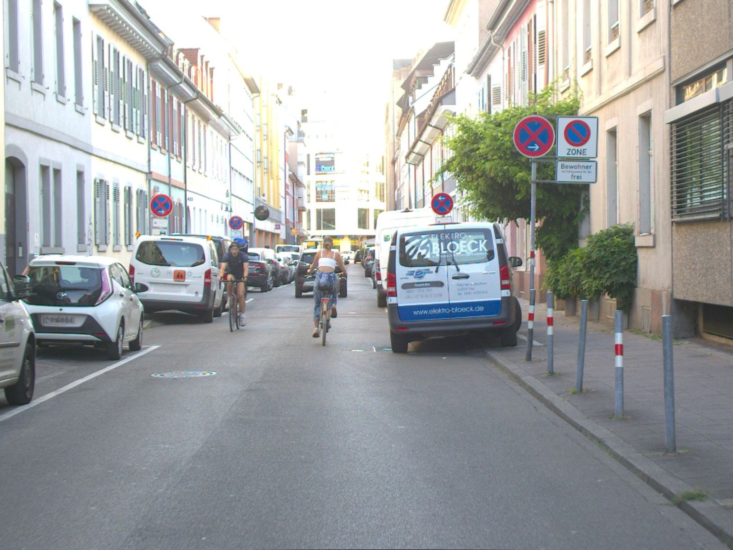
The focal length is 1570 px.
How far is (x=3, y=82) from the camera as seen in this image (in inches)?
1164

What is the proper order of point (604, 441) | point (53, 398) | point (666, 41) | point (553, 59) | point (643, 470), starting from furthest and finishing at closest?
point (553, 59) → point (666, 41) → point (53, 398) → point (604, 441) → point (643, 470)

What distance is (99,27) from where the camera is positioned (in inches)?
1608

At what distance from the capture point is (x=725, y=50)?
65.7 ft

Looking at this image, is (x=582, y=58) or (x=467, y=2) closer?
(x=582, y=58)

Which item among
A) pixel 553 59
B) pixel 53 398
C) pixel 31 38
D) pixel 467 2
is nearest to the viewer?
pixel 53 398

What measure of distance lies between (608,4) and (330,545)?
23586 millimetres

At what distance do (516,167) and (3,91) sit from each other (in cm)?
994

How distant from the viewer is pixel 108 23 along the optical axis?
4235cm

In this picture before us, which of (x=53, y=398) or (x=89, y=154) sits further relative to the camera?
(x=89, y=154)

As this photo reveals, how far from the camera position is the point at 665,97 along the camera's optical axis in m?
24.2

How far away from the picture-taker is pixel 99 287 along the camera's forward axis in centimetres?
2203

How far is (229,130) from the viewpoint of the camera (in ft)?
255

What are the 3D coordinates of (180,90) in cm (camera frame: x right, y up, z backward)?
(-688, 679, -5813)

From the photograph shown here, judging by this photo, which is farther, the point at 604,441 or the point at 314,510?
the point at 604,441

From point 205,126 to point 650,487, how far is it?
5784 cm

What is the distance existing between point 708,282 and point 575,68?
1488 centimetres

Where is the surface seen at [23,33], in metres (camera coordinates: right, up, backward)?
(-7.08, 4.95, -32.43)

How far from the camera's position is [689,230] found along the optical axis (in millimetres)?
22421

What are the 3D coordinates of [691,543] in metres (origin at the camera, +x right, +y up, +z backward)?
(1.66, -1.36, -8.00)

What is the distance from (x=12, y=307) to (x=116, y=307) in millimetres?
7570

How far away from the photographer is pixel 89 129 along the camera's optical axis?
39.0m

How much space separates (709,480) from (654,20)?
16.4 metres
